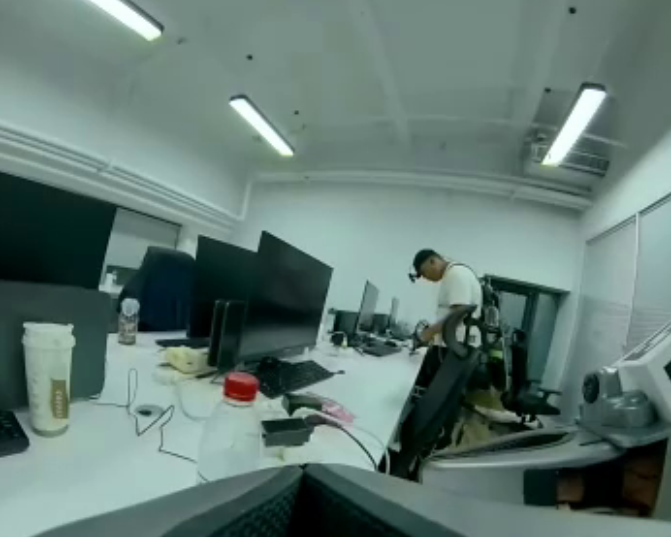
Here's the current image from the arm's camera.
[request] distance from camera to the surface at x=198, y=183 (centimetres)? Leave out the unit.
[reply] 375.8
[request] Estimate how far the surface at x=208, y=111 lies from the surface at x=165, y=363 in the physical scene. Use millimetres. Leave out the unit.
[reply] 3820
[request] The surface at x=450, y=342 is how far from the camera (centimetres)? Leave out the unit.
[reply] 85.2
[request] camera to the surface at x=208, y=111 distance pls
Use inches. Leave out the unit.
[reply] 141.1
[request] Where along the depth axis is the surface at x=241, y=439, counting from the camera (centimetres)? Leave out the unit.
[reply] 22.8
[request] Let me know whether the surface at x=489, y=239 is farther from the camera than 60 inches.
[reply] Yes
